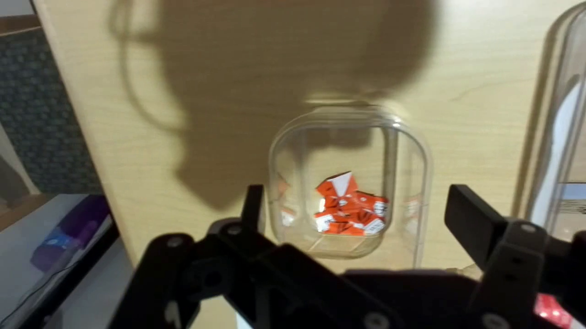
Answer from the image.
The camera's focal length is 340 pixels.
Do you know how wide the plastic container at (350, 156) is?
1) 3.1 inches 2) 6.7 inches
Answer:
2)
